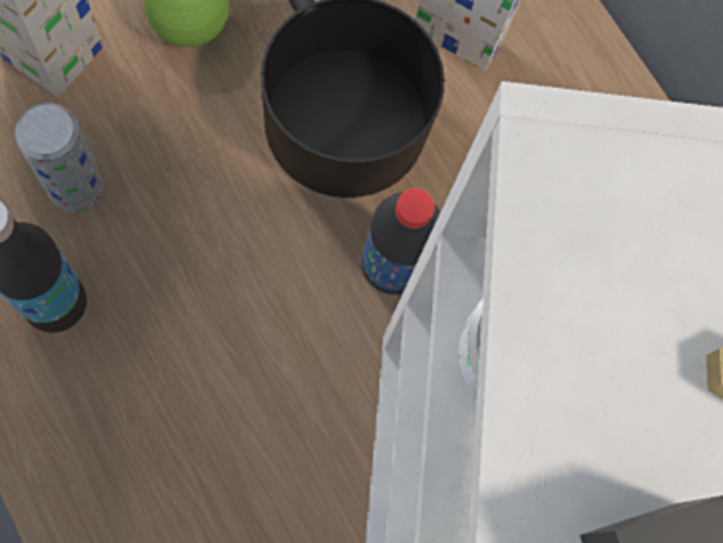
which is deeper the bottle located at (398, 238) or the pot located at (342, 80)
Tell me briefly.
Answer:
The pot is farther.
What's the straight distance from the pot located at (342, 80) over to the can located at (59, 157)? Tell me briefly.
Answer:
I get 31.3 cm.
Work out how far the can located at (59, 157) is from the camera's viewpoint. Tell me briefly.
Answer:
I'd estimate 82.2 cm.
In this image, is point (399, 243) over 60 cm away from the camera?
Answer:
yep
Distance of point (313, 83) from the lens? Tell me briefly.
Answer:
Approximately 100.0 cm.
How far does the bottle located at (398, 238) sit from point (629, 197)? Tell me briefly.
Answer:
approx 39.8 cm
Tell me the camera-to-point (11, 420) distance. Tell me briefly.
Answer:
Around 88.1 cm.
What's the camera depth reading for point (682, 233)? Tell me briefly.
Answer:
Roughly 43.7 cm from the viewpoint.
